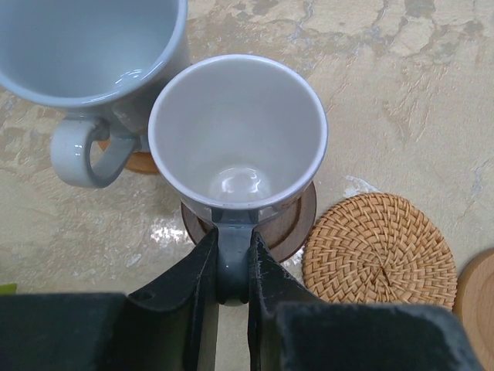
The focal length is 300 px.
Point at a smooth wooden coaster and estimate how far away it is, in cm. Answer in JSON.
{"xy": [474, 304], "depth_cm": 18.6}
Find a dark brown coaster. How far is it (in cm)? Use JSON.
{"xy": [285, 233], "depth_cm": 19.5}
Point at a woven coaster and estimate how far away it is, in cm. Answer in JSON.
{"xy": [374, 250], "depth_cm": 19.4}
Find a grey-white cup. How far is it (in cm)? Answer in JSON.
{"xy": [96, 59], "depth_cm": 16.6}
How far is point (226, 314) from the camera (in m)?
0.19
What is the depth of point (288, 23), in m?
0.24
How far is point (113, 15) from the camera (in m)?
0.15
